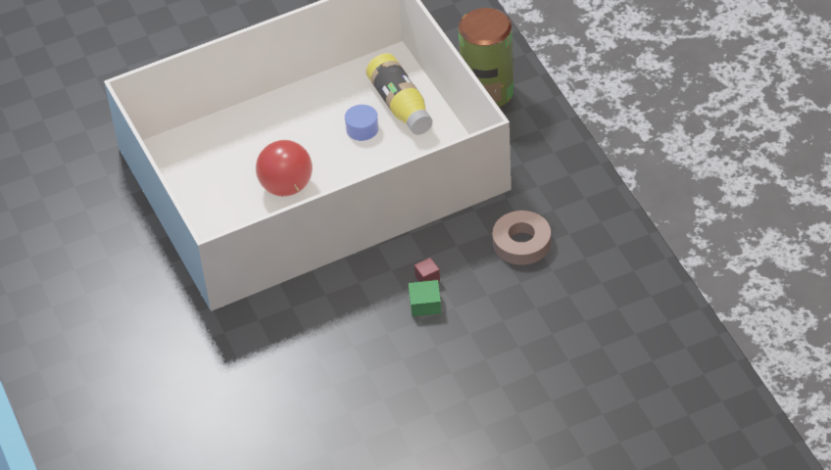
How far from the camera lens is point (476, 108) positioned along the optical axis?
2.790m

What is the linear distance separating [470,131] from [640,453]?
1.704 ft

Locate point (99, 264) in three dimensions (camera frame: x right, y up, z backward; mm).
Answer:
(-381, -36, -2755)

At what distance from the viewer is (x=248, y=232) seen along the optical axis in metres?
2.633

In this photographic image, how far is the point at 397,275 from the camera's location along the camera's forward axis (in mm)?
2720

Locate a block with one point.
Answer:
[424, 298]

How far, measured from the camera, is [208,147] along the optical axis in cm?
286.9

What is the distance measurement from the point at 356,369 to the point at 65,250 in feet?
1.337

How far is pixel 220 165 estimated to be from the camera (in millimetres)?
2847

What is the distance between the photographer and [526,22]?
4.139m

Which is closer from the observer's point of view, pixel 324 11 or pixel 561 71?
pixel 324 11

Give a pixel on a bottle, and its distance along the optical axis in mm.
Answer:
(399, 93), 2855 mm

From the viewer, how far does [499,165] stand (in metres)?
2.758

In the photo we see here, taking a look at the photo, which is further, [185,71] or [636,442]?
[185,71]

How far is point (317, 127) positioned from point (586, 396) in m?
0.535

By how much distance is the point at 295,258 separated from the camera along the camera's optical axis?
8.866ft

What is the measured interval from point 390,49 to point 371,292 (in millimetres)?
405

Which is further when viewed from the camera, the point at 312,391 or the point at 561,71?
the point at 561,71

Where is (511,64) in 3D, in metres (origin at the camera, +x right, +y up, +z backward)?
(0.119, 0.213, -2.852)
